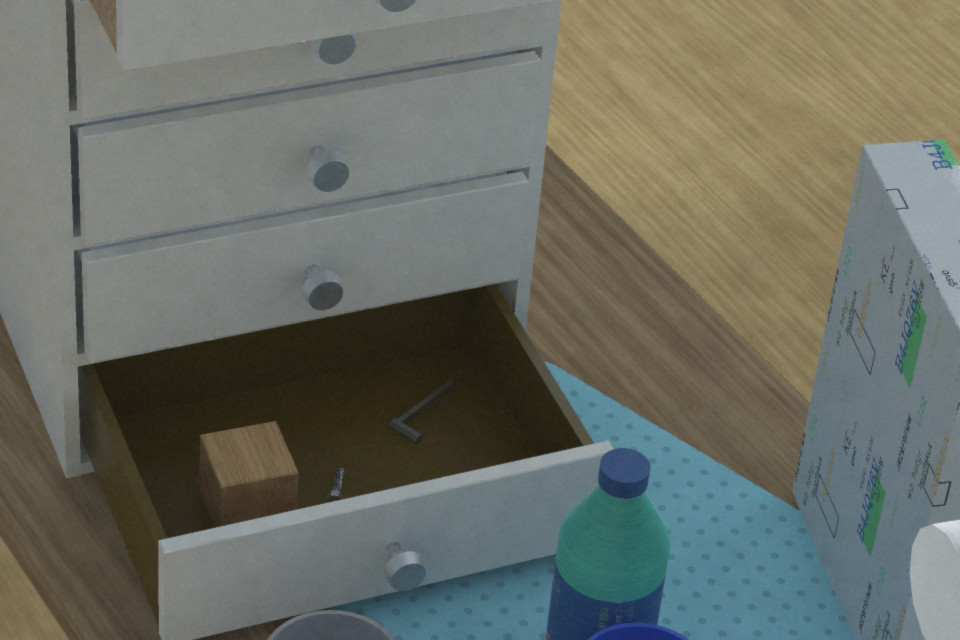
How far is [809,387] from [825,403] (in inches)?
44.77

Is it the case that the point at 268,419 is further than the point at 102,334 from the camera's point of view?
Yes

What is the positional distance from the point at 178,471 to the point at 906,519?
1.635ft

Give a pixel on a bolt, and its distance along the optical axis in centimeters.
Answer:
(337, 486), 180.7 centimeters

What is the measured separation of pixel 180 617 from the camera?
1685 millimetres

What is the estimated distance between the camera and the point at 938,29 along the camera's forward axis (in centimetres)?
347.6

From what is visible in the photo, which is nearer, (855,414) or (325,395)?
(855,414)

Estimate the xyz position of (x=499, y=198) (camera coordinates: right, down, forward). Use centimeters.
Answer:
(1.3, -8.2, 179.7)

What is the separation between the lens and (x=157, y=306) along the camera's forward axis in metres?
1.74

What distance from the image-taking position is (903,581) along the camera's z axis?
1661mm

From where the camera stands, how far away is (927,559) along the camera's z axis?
1153 mm

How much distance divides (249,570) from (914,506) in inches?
16.37

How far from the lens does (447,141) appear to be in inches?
68.79

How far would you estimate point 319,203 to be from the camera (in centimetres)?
175.5

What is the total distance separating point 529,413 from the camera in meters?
1.85

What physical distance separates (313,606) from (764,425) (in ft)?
1.26

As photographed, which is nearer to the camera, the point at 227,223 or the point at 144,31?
the point at 144,31

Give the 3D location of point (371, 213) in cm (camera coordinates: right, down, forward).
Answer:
(-7.2, -7.0, 176.2)

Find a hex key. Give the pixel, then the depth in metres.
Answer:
(417,411), 1.874 metres
